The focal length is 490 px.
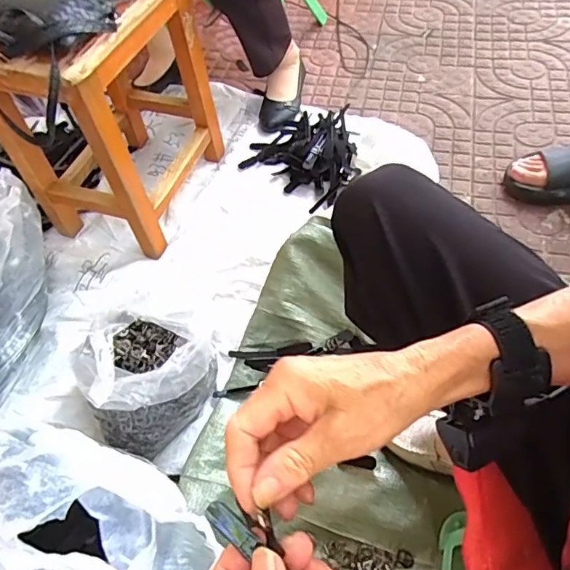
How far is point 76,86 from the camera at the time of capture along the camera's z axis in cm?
61.7

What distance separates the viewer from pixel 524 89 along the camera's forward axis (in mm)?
1101

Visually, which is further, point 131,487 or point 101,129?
point 101,129

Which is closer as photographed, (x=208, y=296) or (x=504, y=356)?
(x=504, y=356)

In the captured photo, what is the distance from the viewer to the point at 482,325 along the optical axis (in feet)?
0.945

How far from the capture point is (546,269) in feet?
1.339

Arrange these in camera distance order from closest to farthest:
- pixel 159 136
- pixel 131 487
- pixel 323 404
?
pixel 323 404 < pixel 131 487 < pixel 159 136

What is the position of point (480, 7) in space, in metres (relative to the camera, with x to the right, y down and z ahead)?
(0.524, -0.742, 1.306)

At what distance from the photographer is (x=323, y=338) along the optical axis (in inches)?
29.54

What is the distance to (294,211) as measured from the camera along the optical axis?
37.31 inches

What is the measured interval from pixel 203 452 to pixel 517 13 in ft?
4.303

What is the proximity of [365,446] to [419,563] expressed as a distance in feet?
1.508

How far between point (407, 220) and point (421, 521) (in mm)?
425

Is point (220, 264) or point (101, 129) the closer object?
point (101, 129)

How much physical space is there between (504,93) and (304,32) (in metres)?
0.553

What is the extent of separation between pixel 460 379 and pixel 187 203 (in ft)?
2.593

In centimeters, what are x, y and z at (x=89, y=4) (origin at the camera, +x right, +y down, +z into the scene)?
(-25.7, -36.9, 63.2)

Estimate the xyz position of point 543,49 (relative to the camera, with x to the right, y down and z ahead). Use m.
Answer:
(0.615, -0.561, 1.169)

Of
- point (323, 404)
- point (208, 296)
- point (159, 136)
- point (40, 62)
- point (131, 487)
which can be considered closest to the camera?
point (323, 404)

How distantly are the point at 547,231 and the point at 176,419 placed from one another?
2.310ft

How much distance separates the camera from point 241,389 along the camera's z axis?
731 millimetres

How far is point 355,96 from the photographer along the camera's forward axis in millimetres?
1146

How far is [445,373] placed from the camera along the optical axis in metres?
0.270
